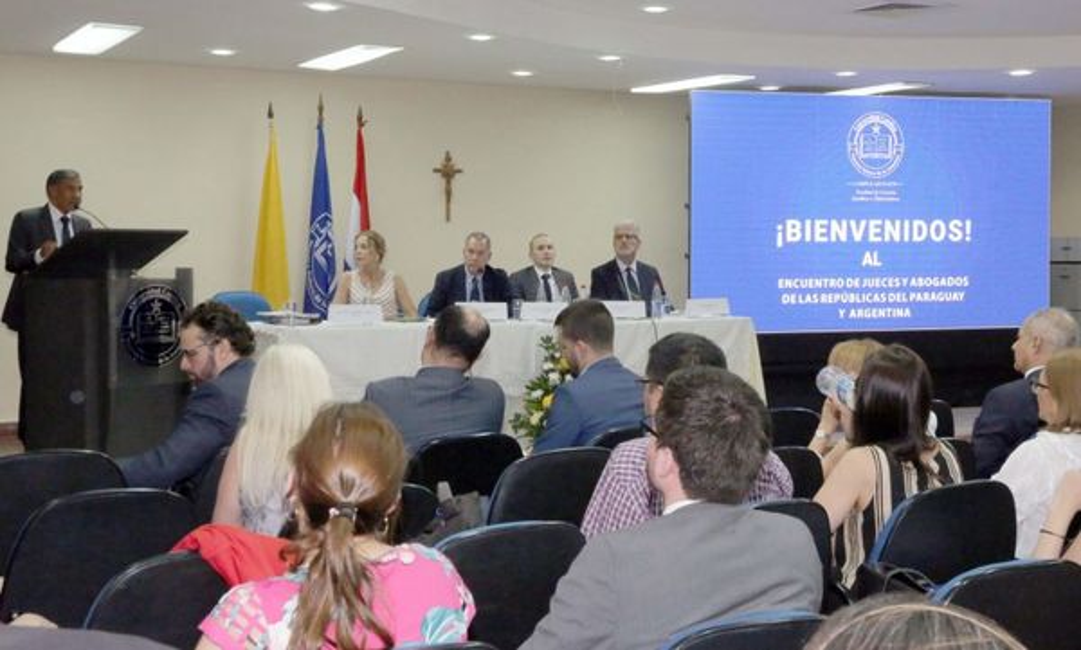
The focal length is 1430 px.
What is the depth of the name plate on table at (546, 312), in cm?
828.1
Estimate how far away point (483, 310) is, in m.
8.234
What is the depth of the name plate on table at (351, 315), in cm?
790.2
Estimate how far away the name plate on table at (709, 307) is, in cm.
898.4
